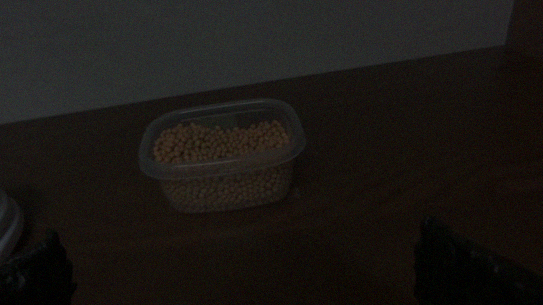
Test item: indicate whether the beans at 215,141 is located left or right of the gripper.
Left.
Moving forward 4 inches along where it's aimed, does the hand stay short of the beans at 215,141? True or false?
True.
